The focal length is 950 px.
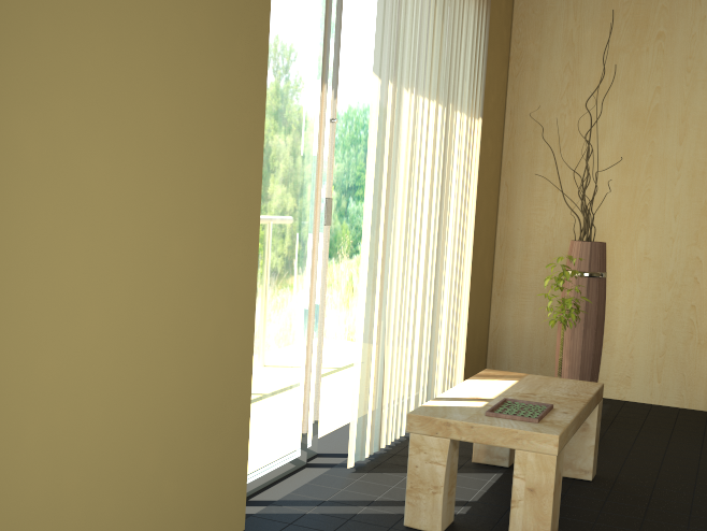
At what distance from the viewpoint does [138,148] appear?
2419 millimetres

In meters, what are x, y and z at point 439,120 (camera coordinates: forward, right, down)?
(4.66, 0.42, -0.70)

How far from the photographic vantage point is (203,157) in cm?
272

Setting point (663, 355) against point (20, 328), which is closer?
point (20, 328)

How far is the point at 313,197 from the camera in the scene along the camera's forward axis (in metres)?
3.87

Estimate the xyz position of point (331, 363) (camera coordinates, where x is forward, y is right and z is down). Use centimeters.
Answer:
(654, -15, 68)

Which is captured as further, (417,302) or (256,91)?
(417,302)

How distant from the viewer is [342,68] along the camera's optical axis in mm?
7764

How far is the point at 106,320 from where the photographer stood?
7.71 feet

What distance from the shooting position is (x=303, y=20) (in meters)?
3.66

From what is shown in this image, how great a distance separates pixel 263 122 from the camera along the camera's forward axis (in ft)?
10.0

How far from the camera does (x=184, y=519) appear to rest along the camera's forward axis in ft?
9.10

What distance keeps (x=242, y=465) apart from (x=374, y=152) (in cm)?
143

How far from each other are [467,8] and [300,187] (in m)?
1.79

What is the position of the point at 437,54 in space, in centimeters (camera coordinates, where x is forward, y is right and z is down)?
(457, 40, -100)

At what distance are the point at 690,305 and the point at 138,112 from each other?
4222mm

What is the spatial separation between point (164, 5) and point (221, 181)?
0.56 metres

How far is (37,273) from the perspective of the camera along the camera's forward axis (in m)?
2.09

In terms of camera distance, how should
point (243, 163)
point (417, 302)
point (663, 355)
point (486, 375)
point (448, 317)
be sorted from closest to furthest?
point (243, 163)
point (486, 375)
point (417, 302)
point (448, 317)
point (663, 355)

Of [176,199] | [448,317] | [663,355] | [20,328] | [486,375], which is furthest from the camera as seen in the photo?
[663,355]

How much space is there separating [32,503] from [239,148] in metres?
1.25

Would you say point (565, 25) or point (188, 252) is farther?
point (565, 25)

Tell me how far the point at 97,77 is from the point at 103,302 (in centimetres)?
54
